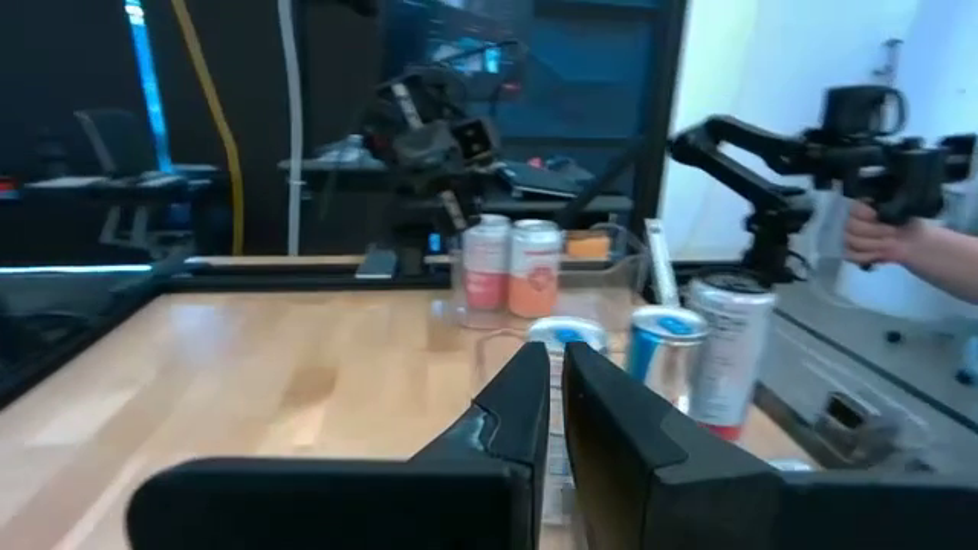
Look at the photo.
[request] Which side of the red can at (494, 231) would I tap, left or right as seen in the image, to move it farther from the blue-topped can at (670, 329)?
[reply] Right
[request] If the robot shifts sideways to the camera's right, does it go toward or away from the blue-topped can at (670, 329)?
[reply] Toward
